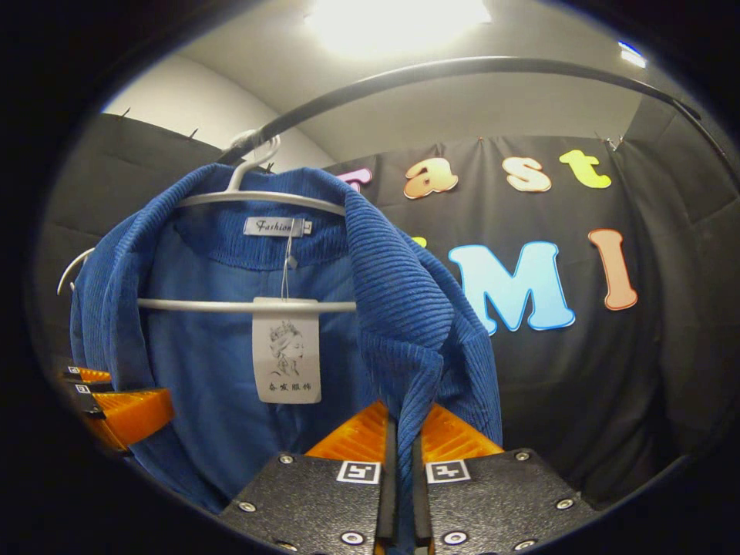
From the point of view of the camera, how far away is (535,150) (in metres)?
0.757

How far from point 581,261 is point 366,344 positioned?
0.747m

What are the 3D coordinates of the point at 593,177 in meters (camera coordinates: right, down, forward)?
(0.847, -0.465, 0.586)

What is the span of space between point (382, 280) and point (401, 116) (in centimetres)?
263.6

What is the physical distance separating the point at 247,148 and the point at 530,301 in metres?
0.709

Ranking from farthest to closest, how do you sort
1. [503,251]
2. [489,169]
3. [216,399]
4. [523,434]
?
[489,169]
[503,251]
[523,434]
[216,399]

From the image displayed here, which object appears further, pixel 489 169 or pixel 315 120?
pixel 315 120

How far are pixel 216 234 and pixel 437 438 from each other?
0.696ft

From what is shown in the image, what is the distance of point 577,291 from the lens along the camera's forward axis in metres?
0.510

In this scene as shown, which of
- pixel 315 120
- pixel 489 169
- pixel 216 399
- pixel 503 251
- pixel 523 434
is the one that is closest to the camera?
pixel 216 399

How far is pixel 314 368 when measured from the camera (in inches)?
6.46

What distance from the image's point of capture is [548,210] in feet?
2.088

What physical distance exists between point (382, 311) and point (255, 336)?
0.102m

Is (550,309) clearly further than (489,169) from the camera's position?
No

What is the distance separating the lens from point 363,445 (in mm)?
81

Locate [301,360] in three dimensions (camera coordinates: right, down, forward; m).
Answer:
(-0.050, 0.066, 0.162)

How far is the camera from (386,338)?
0.113 meters

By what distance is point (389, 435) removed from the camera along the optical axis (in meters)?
0.088

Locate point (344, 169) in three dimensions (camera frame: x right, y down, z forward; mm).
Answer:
(-147, -617, 1148)

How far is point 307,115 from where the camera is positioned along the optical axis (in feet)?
0.524

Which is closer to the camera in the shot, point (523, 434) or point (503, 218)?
point (523, 434)

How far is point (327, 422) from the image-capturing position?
6.42 inches

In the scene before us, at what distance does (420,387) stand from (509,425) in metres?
0.631
